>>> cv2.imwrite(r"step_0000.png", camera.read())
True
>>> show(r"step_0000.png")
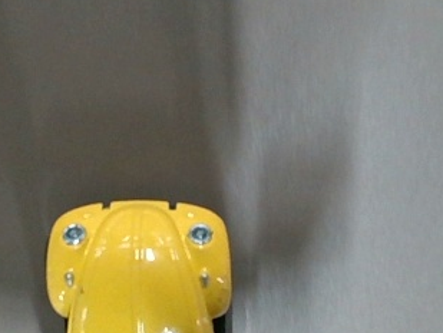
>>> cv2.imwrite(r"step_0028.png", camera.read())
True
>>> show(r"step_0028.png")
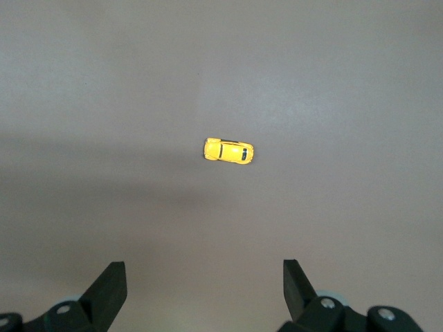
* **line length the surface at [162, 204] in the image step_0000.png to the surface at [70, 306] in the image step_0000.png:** 3.3 centimeters
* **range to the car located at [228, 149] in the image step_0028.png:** 55.1 centimeters
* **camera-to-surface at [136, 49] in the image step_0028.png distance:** 56.6 centimeters
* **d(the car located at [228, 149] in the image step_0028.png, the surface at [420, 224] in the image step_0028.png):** 46.4 centimeters
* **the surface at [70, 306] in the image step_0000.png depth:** 12.8 centimeters
